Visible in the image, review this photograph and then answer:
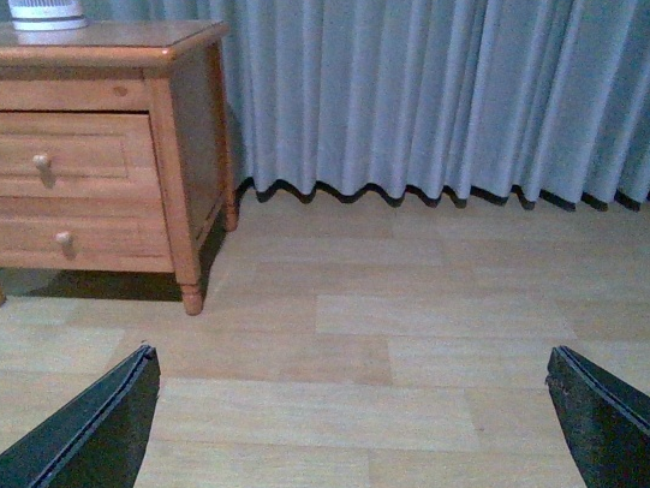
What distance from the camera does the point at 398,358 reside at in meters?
0.875

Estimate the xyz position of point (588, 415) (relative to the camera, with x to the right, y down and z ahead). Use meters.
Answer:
(0.048, 0.032, 0.088)

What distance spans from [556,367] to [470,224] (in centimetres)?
128.2

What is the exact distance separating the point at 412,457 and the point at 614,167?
87.2 centimetres

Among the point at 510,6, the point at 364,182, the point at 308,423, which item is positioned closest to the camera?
the point at 308,423

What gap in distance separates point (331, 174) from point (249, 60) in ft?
1.182

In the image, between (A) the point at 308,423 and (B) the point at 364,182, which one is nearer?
(A) the point at 308,423

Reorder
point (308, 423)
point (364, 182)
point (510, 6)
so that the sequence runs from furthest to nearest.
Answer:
point (364, 182)
point (510, 6)
point (308, 423)

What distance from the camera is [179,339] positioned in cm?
90.2

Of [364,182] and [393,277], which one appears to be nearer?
[393,277]

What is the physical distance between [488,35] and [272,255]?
0.686 meters

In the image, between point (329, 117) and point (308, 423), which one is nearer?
point (308, 423)

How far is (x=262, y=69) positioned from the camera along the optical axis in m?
1.151

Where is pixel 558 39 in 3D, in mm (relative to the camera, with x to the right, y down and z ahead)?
(496, -437, 1038)

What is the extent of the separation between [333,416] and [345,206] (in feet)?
2.522

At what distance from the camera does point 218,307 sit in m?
0.992

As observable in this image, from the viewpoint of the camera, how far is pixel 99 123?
29.24 inches

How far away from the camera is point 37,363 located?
825 mm

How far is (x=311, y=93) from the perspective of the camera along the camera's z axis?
3.852 feet

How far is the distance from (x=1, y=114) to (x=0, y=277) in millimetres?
481

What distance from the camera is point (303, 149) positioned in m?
1.255

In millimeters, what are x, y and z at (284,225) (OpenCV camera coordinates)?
(-112, -50, 1310)

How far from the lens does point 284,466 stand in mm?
671
